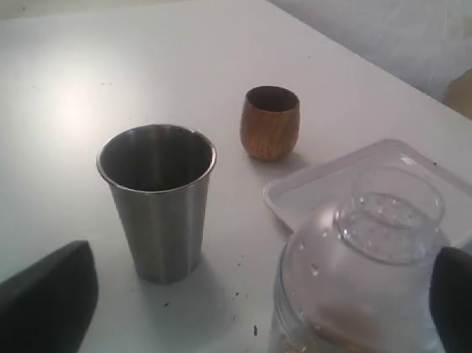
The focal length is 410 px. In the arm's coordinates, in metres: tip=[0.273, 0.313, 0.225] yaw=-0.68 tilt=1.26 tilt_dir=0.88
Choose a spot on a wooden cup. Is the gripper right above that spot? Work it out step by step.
Wooden cup: at (271, 117)
Spot straight below the gripper: below the picture
Offset right in the picture ≈ 0.021 m
Offset up in the picture ≈ 0.353 m
Picture right, in the arm's axes = (cos(yaw), sin(yaw)) = (cos(-0.68), sin(-0.68)) = (0.778, -0.629)
Picture up, in the arm's axes = (-sin(yaw), cos(yaw)) = (0.629, 0.778)
Move = offset right · picture right + offset up · picture up = 0.021 · (0.778, -0.629) + 0.353 · (0.629, 0.778) = (0.238, 0.261) m
New position = tip + move = (0.273, 0.313) + (0.238, 0.261) = (0.511, 0.574) m
Length of the move = √(0.238² + 0.261²) = 0.353 m
Lined up (within 0.02 m)? 0.353 ≥ 0.02, so no
